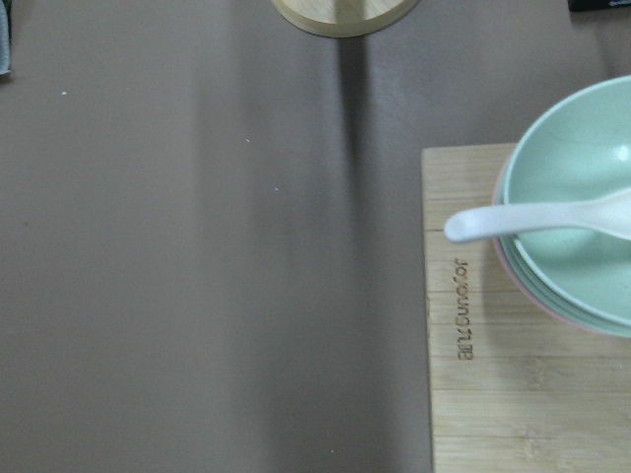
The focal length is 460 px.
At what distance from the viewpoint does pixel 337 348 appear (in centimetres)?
33.9

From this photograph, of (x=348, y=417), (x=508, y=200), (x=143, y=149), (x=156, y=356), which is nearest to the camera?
(x=508, y=200)

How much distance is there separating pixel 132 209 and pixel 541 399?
1.118 ft

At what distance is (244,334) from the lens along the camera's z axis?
0.352m

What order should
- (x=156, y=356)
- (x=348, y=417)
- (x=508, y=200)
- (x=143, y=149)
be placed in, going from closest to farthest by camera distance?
(x=508, y=200) < (x=348, y=417) < (x=156, y=356) < (x=143, y=149)

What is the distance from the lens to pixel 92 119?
1.316 feet

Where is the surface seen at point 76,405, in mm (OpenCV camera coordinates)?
(-193, 137, 365)

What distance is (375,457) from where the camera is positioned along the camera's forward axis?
0.324 metres

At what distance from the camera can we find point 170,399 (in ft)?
1.159

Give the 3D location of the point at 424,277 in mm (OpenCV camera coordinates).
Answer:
(79, 31, 332)

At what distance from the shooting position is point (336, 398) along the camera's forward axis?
0.334 m

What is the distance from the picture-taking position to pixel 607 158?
26.9 centimetres

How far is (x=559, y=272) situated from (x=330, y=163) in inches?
7.17

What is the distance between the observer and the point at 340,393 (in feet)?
1.095

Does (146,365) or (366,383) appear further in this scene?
(146,365)

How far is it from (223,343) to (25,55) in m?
0.328

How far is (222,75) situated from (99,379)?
270 millimetres

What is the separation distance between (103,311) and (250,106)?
208mm

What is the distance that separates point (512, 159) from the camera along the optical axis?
9.63 inches

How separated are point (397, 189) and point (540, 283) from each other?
0.144m

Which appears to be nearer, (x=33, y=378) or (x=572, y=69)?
(x=572, y=69)

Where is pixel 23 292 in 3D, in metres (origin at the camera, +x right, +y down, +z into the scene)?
(-0.250, 0.049, 0.387)
